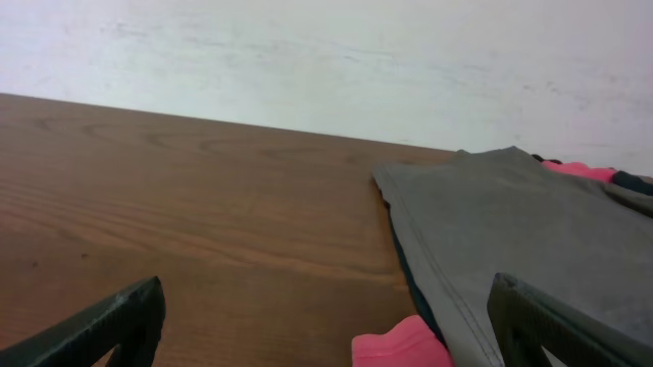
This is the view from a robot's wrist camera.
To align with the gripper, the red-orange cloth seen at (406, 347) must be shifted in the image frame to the left.
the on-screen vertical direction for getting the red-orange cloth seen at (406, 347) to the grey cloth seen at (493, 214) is up
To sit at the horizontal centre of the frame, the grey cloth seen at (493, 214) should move left.
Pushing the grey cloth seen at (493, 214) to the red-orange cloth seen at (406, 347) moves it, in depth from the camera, closer
